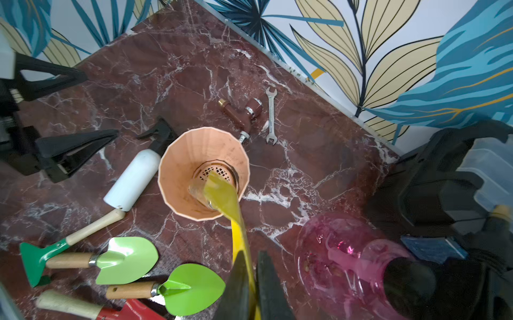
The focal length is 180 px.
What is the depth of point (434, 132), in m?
0.385
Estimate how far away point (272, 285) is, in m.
0.069
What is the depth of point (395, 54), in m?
0.339
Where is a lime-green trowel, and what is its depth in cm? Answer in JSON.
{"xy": [130, 257], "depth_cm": 33.9}
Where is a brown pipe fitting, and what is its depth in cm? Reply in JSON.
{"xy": [243, 117], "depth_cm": 41.9}
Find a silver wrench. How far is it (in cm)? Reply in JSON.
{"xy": [271, 95], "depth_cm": 46.1}
